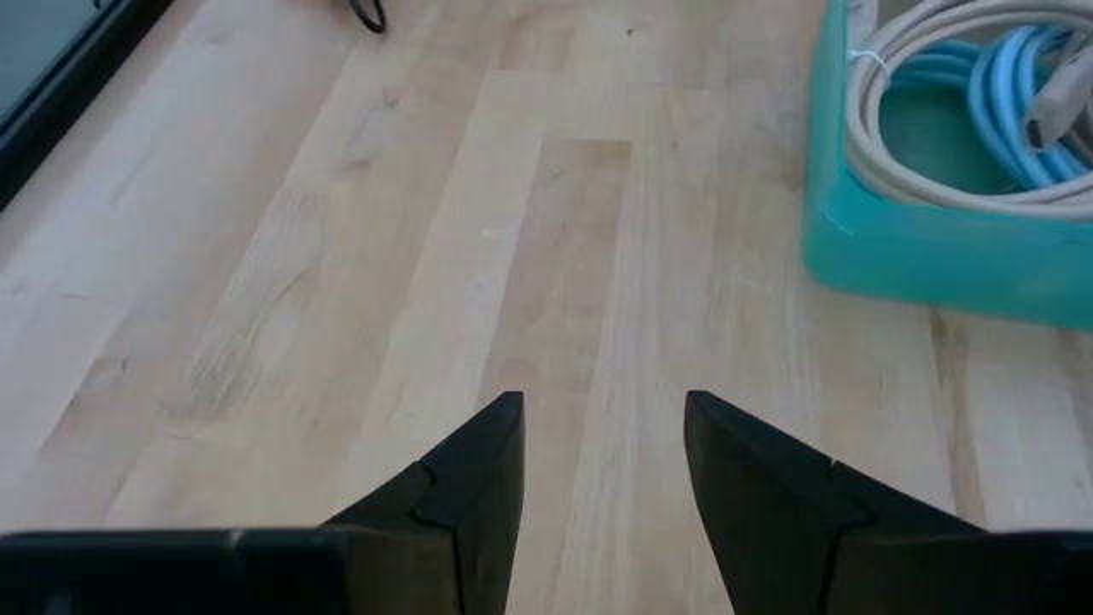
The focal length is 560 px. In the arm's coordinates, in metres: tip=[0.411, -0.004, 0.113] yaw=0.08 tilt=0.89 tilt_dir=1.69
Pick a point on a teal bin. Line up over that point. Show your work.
Teal bin: at (1003, 265)
Going straight down, the gripper lands at: (595, 523)
Offset right in the image ≈ 0.159 m
Offset up in the image ≈ 0.084 m
Image right, in the arm's axes = (cos(yaw), sin(yaw)) = (cos(0.08), sin(0.08)) = (0.997, 0.080)
Image up, in the arm's axes = (-sin(yaw), cos(yaw)) = (-0.080, 0.997)
Move = offset right * image right + offset up * image up = 0.159 * (0.997, 0.080) + 0.084 * (-0.080, 0.997) = (0.152, 0.096) m
Goal = tip + move = (0.411, -0.004) + (0.152, 0.096) = (0.563, 0.092) m
Distance to move = sqrt(0.152^2 + 0.096^2) = 0.180 m
Already lined up (within 0.02 m)? 0.180 >= 0.02, so no
